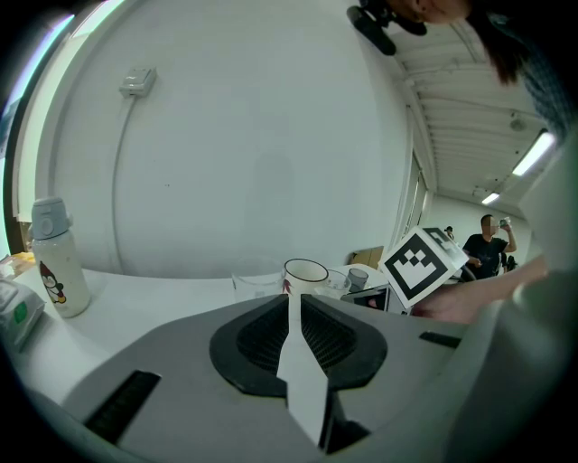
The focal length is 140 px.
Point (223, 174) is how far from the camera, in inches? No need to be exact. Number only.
14

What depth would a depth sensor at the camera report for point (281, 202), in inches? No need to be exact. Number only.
19

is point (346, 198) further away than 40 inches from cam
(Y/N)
N

